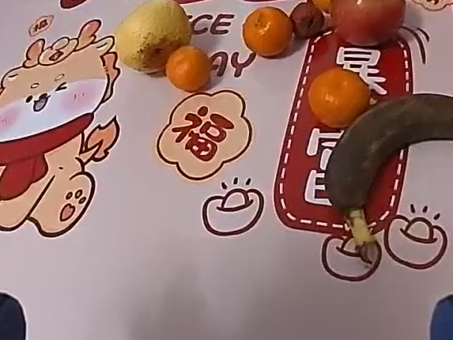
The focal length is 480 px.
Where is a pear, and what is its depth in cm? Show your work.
Position in the image: (153, 35)
Endpoints: (125, 64), (180, 6)
Span in the image = √((180 - 125)² + (64 - 6)²) = 80 px
True span ≈ 7.2 cm
Distance = focal length × true span / span in the image = 480 × 7.2 / 80 = 43.2 cm
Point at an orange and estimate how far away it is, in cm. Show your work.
Position in the image: (337, 95)
Endpoints: (314, 117), (359, 76)
Span in the image = √((359 - 314)² + (117 - 76)²) = 61 px
True span ≈ 4.6 cm
Distance = focal length × true span / span in the image = 480 × 4.6 / 61 = 36.2 cm
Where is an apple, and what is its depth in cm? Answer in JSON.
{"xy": [369, 8], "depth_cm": 37.0}
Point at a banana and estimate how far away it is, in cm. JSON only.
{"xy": [393, 142], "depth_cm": 32.7}
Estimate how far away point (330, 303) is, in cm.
29.1
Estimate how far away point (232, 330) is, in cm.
29.6
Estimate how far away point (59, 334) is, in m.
0.323
